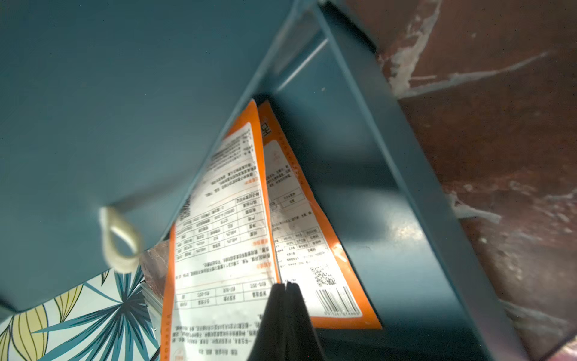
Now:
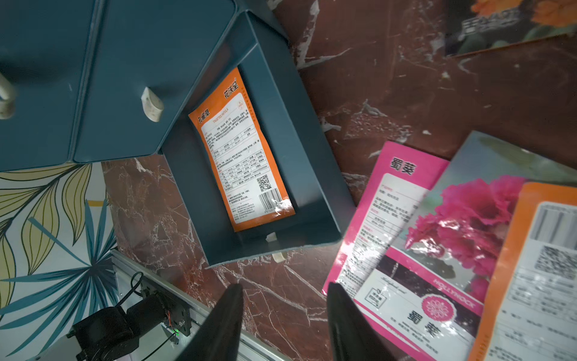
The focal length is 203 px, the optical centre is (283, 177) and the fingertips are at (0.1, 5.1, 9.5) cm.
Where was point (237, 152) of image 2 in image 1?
[273, 223]
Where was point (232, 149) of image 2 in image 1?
[264, 218]
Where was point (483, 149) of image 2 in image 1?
out of view
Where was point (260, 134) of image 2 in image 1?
[313, 204]
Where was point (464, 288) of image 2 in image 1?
out of view
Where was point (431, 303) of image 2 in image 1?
out of view
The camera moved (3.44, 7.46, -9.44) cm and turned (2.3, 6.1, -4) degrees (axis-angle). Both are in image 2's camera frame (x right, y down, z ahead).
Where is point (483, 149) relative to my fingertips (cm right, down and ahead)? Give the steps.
Same point in image 1: out of view, so can't triangulate
Depth ≈ 14.2 cm
Right of the camera ≈ 14.1 cm
Down from the camera ≈ -1.8 cm
Offset = (right, down, depth) − fingertips = (14.1, -1.8, 14.2) − (0.1, 5.1, 9.5) = (14.0, -6.9, 4.7) cm
Between the fingers? no
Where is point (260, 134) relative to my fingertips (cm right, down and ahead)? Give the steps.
Same point in image 1: (313, 204)
Lens distortion: small
Without the rotation = (313, 204) rotated by (-2.3, -6.1, 4) degrees = (289, 213)
Disparity in y = 213 − 134 = 79 px
Pixels from centre = 213 − 177 = 36 px
Depth = (focal length × move down − pixels from centre × move ahead) ÷ disparity = (203 × 7.46 − 36 × (-9.44)) ÷ 79 = (1514.38 − (-339.84)) ÷ 79 = 1854.22 ÷ 79 = 23.5 cm
Right of the camera ≈ -2.7 cm
Down from the camera ≈ -4.6 cm
Offset = (right, down, depth) − fingertips = (-2.7, -4.6, 23.5) − (0.1, 5.1, 9.5) = (-2.8, -9.7, 14.0) cm
Between the fingers? no
